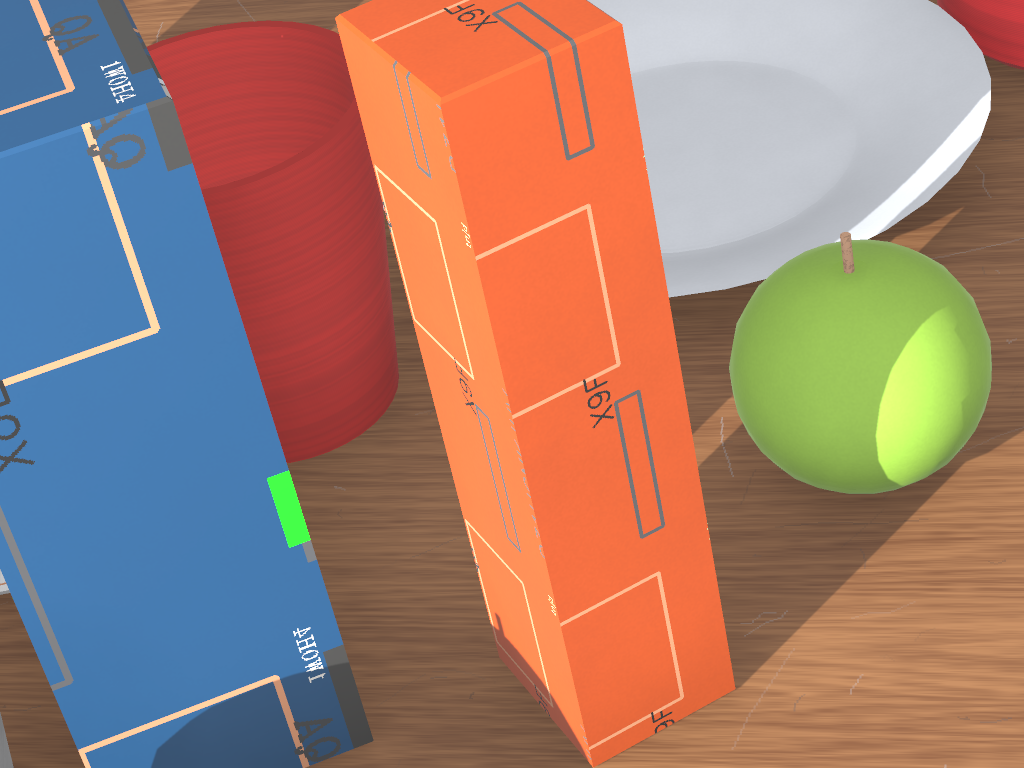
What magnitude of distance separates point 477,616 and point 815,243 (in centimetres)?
14.8

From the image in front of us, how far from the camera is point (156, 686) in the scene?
1.614 feet

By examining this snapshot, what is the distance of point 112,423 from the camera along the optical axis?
0.45 metres

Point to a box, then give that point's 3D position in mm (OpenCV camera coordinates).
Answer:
(548, 349), at (7, -7, 440)

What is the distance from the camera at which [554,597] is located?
0.47 meters

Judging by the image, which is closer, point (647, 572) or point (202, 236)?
point (202, 236)

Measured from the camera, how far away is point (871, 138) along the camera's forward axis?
2.200ft

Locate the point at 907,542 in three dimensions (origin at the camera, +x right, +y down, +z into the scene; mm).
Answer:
(94, 38, 543)

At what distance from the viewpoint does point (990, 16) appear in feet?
2.26

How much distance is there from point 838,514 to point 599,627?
9.6 cm

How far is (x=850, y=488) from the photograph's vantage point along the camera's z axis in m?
0.54

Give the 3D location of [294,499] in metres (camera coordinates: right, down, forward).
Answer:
(-0.045, 0.024, 0.477)

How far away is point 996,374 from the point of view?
1.922 feet

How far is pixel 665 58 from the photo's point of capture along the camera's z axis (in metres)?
0.73

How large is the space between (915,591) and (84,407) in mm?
200

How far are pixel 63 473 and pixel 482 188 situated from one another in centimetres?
10.7

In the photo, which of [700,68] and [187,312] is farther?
[700,68]

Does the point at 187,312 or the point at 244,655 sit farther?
the point at 244,655
